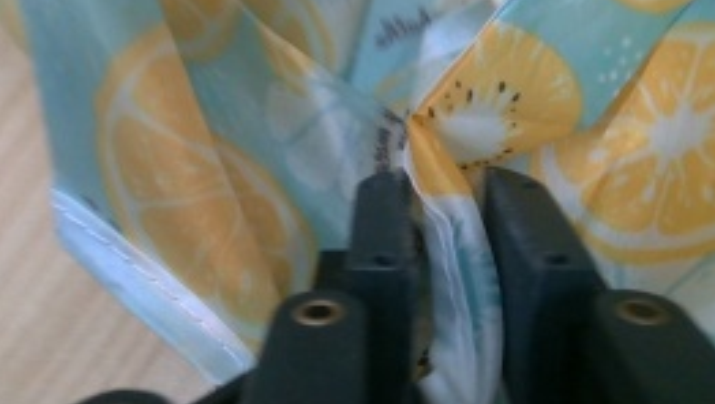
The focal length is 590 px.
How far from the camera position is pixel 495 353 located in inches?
3.28

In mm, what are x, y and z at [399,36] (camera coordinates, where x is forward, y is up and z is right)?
(115, 32, 8)

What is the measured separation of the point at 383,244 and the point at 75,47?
6.0 centimetres

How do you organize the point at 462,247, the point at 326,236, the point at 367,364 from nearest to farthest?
the point at 367,364 → the point at 462,247 → the point at 326,236

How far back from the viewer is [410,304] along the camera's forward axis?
0.247 feet

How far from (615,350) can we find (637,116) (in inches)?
1.84

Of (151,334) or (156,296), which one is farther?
(151,334)

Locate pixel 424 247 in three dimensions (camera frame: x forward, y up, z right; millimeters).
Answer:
(94, -7, 11)

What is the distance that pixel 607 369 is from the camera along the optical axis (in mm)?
63

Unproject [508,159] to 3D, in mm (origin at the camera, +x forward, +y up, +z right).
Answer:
(102, 7, 27)

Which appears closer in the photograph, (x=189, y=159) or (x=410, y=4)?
(x=189, y=159)

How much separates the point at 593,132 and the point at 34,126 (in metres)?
0.134

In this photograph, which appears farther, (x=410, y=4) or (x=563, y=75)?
(x=410, y=4)

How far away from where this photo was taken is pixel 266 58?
11.7 centimetres

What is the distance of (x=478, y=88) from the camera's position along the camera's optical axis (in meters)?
0.093

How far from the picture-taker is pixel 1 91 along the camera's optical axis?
0.158 m

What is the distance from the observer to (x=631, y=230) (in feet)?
0.309

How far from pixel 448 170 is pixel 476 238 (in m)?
0.012

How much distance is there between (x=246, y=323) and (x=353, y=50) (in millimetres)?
59

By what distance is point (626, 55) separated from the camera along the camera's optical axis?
0.327ft

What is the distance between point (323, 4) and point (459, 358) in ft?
0.260

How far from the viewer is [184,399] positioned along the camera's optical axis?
114mm

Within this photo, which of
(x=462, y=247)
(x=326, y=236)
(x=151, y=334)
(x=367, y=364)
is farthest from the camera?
(x=151, y=334)
